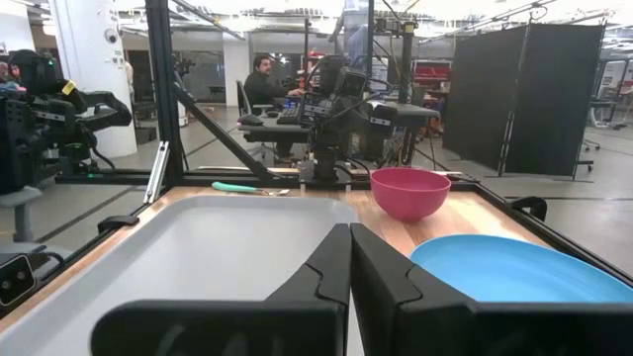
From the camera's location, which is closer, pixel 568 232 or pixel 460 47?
pixel 568 232

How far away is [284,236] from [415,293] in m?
0.479

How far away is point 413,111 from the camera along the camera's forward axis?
1266 mm

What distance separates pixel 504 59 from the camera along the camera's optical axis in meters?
3.633

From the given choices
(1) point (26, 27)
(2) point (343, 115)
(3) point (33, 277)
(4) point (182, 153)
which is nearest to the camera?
(3) point (33, 277)

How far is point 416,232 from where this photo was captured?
565 millimetres

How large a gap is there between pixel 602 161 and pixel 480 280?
5.492 m

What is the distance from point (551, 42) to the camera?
3.373 meters

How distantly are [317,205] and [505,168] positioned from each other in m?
3.844

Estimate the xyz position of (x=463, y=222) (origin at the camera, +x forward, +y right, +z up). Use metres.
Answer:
(0.611, 0.279, -0.079)

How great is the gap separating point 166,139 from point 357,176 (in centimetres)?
45.8

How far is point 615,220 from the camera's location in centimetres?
285.4

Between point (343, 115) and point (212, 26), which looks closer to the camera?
point (343, 115)

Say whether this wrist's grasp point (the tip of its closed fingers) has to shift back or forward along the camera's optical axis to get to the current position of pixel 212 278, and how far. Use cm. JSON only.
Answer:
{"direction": "forward", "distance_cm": 30.9}

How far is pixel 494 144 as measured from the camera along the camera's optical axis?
3.836 meters

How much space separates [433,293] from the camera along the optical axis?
0.200 feet

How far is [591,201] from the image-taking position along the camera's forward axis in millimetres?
3258

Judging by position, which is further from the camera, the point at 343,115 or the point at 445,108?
the point at 445,108

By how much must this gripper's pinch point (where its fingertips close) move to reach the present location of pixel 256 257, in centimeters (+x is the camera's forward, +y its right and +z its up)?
(35.9, -9.9, -9.4)

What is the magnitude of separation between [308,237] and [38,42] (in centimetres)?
535.5

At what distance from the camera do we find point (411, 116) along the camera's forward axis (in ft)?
4.110

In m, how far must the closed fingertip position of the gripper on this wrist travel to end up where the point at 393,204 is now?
0.493

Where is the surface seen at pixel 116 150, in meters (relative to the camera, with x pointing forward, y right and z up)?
(3.862, -2.434, 0.360)

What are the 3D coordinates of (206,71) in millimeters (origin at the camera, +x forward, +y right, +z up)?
(4692, -1627, 1595)

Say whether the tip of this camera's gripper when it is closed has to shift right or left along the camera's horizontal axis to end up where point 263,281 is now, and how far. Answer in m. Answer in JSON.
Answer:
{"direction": "left", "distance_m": 0.080}

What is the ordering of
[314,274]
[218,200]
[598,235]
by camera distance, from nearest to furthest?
[314,274] → [218,200] → [598,235]

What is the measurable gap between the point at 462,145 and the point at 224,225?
442.1 centimetres
